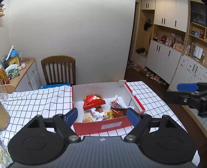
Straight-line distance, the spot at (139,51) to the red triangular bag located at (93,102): 2828 mm.
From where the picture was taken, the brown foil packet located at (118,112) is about 375 mm away.
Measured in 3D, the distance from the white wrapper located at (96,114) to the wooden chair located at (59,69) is 922 mm.
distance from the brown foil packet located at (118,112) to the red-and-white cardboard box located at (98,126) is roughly 104 mm
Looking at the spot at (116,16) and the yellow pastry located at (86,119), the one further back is the spot at (116,16).
